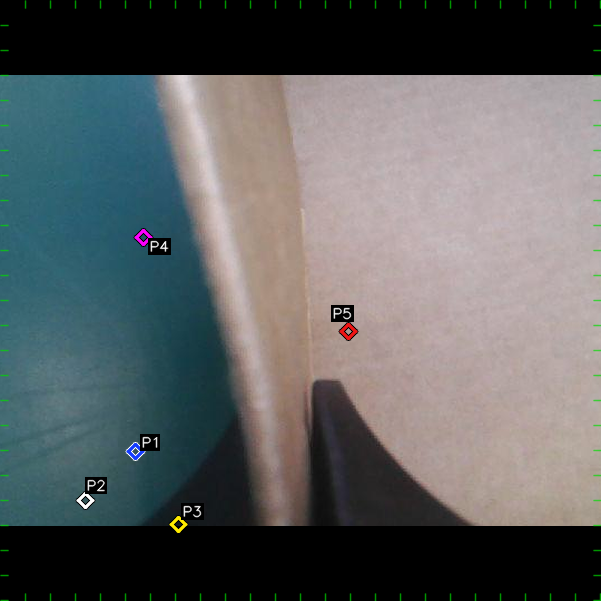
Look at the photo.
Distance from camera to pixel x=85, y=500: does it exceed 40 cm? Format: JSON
{"answer": false}
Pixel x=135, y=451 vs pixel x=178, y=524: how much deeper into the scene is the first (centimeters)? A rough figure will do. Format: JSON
{"answer_cm": 10}
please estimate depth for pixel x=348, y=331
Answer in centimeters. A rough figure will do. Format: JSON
{"answer_cm": 16}
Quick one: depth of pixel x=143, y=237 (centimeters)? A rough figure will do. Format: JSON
{"answer_cm": 17}
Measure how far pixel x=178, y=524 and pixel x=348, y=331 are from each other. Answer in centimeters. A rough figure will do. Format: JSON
{"answer_cm": 10}
